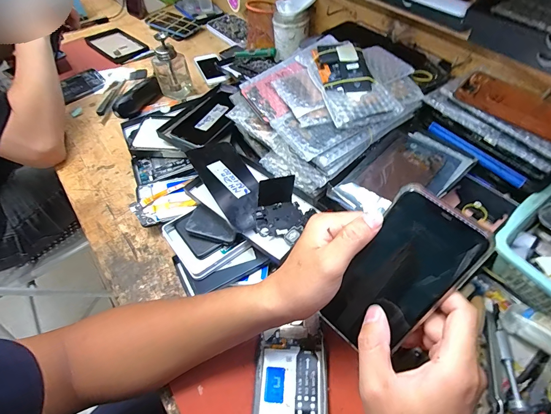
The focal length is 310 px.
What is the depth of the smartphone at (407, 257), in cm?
26.5
